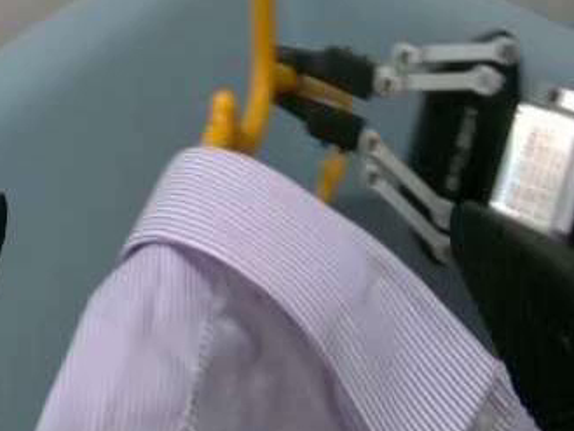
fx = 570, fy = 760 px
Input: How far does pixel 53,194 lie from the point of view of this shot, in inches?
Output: Approximately 23.8 in.
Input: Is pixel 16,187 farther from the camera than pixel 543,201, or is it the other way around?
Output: Pixel 16,187.
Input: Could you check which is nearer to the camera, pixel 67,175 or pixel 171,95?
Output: Pixel 67,175.
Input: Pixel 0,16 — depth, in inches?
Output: Approximately 25.2 in.
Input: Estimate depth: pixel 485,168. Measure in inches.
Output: Approximately 12.2 in.
